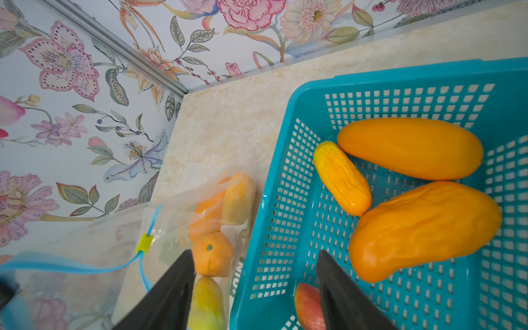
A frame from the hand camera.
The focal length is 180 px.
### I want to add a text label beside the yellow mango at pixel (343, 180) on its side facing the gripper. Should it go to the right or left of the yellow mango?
left

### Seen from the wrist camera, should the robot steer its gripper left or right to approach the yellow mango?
right

